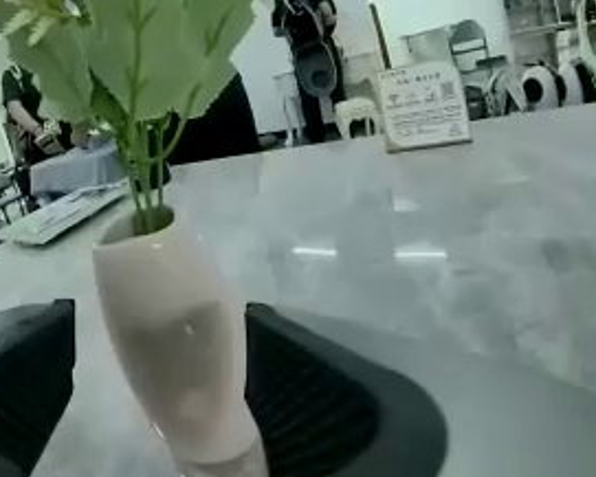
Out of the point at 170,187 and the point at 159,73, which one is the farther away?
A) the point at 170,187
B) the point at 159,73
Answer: A) the point at 170,187
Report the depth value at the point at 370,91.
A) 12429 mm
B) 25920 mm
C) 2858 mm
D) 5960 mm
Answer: C) 2858 mm
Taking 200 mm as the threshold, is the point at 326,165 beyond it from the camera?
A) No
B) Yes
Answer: B) Yes
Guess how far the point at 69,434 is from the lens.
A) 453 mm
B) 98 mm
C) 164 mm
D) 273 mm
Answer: C) 164 mm
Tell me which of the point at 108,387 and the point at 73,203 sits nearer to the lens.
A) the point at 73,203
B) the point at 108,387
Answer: B) the point at 108,387
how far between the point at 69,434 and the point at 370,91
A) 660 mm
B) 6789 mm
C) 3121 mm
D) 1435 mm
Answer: C) 3121 mm
